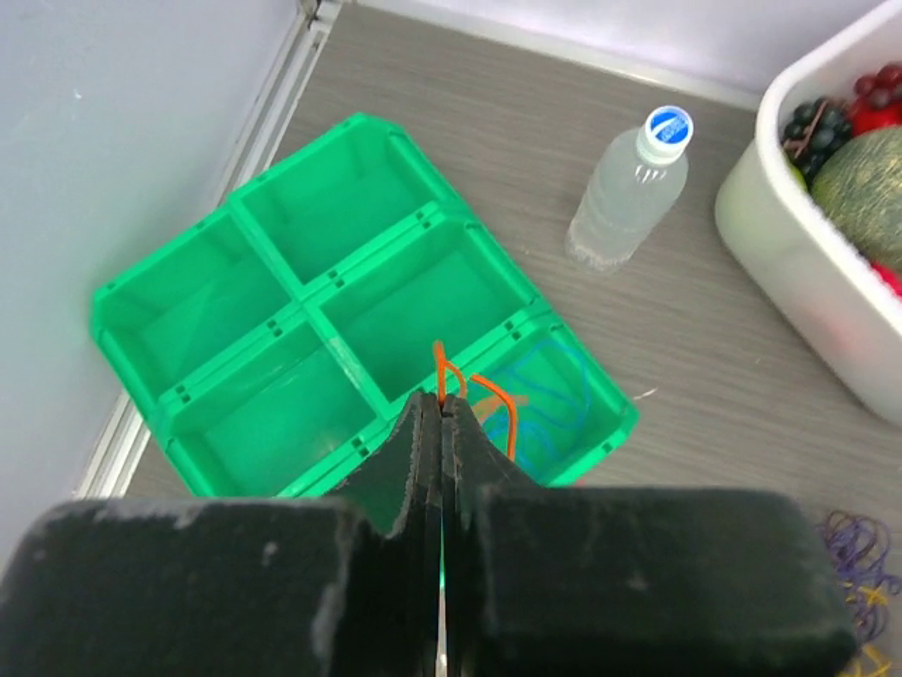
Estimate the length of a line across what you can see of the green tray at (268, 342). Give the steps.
Actual size ≈ 33.5 cm
Edges: (192, 489), (510, 259)
Apparent size = √((510 - 192)² + (489 - 259)²) = 392 px
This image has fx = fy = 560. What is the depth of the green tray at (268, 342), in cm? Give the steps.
Depth = focal length × actual size / apparent size = 560 × 33.5 / 392 = 47.9 cm
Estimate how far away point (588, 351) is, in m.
0.52
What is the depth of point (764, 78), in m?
0.59
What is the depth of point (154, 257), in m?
0.47
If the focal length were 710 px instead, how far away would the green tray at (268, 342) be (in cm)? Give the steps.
Depth = focal length × actual size / apparent size = 710 × 33.5 / 392 = 60.7 cm
